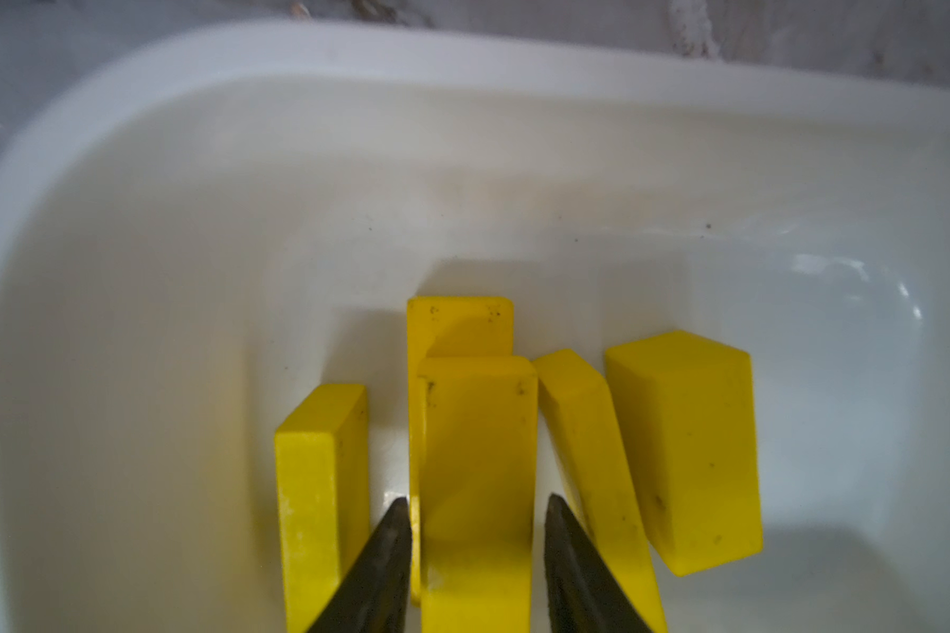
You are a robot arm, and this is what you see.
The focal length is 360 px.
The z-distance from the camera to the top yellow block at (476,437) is 8.7 centimetres.
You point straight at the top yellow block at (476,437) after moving 0.1 centimetres left and 2.4 centimetres up.
